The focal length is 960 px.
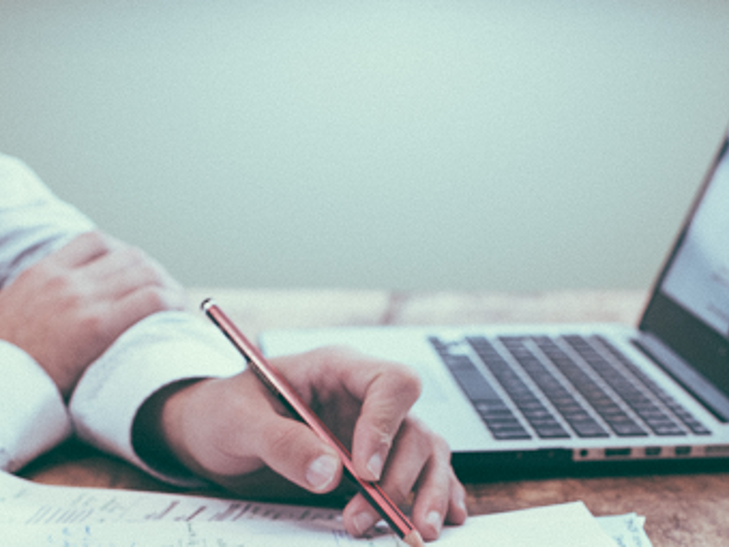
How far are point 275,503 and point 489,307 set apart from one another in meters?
0.49

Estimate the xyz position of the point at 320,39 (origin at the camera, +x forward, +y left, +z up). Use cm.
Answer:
(191, 9, 46)

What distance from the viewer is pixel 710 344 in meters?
0.72

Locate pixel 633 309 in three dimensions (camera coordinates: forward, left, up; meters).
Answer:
(0.97, -0.27, -0.04)

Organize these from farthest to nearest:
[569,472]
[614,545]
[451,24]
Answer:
[451,24] > [569,472] > [614,545]

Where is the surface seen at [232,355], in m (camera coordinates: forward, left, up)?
(0.69, 0.09, -0.06)

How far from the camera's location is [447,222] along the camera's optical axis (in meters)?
2.03

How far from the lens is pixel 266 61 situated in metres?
1.92

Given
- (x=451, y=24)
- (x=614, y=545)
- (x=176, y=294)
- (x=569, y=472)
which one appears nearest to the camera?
(x=614, y=545)

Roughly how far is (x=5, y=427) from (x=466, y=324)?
0.46 metres

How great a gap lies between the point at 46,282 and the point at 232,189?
4.08ft

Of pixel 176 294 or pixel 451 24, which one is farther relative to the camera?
pixel 451 24

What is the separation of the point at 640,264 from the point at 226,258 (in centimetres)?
90

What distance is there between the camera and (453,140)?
1975 mm

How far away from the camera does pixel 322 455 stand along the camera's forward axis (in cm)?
48

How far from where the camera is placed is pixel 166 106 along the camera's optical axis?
6.34 feet

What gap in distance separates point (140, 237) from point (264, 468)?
5.05 feet

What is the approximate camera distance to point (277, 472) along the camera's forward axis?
540mm

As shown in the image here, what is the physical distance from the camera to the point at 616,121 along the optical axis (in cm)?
198

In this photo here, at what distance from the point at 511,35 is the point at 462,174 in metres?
0.30

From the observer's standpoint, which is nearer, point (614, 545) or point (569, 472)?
point (614, 545)

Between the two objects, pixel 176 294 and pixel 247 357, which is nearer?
pixel 247 357

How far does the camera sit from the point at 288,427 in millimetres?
497
